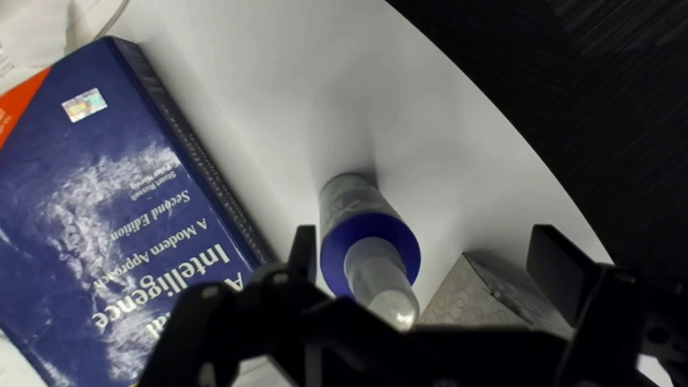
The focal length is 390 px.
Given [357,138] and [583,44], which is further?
[583,44]

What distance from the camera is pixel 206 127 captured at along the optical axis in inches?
12.21

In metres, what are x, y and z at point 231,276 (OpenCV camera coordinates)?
(-0.085, 0.060, 0.290)

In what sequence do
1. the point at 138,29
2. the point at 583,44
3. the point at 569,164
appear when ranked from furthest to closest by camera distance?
the point at 569,164 → the point at 583,44 → the point at 138,29

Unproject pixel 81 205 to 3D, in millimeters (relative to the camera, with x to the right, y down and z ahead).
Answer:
(-183, 8, 273)

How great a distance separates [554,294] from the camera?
0.139 metres

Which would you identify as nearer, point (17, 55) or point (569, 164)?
point (17, 55)

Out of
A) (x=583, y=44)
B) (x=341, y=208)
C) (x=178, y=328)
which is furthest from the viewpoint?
(x=583, y=44)

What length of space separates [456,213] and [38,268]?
0.320 metres

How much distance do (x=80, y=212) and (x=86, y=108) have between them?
0.071 m

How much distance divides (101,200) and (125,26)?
0.425 feet

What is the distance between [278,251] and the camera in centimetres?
33.5

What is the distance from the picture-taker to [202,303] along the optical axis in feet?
0.335

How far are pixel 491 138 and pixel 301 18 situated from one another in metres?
0.182

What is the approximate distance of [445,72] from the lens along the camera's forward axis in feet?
1.049

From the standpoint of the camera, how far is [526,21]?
1.094 metres

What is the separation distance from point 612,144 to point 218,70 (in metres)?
1.265

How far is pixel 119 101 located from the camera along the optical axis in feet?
0.862

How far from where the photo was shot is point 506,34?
109.9 centimetres

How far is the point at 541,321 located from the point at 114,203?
0.967 ft

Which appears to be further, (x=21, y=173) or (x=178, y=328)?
(x=21, y=173)

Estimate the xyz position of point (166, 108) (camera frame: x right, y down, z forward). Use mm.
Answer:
(-129, -62, 282)

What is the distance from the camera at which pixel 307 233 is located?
14.5cm
